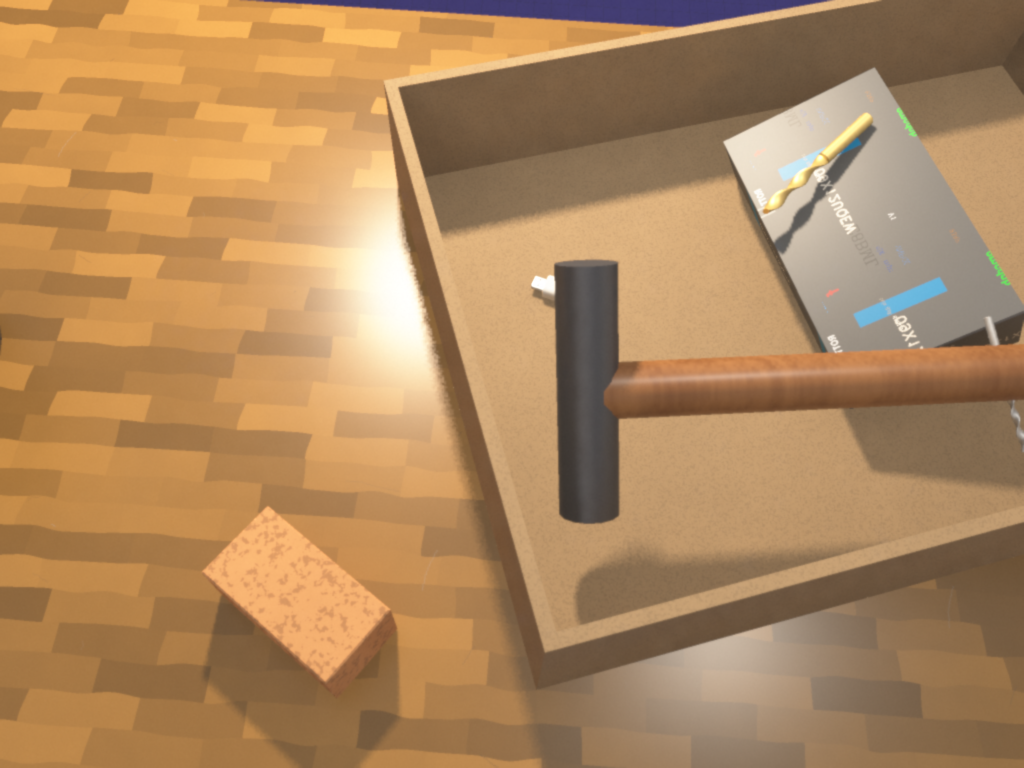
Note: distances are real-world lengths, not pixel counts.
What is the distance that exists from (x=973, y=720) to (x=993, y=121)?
363 mm

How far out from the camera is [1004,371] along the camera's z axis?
39.5cm

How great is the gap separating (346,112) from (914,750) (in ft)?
1.501

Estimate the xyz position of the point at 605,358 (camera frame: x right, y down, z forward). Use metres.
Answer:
(0.039, -0.010, 0.383)

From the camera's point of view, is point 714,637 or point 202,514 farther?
point 202,514

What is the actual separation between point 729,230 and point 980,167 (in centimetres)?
16.3

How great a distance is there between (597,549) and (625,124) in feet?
0.846

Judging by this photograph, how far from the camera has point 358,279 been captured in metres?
0.511

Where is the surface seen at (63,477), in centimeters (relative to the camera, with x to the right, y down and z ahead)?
(-21.8, 4.6, 45.3)

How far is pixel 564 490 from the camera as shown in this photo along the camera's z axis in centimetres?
40.1

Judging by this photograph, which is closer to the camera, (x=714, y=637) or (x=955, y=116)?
(x=714, y=637)

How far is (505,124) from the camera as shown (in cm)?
52.2

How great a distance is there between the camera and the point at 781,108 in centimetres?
57.4

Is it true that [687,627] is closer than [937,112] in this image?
Yes

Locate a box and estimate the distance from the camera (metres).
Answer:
(302, 600), 0.392 metres

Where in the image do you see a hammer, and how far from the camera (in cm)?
(723, 384), 38.9 cm

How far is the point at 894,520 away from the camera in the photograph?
17.62 inches

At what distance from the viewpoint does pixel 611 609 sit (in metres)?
0.424

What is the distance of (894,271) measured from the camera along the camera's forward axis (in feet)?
1.487
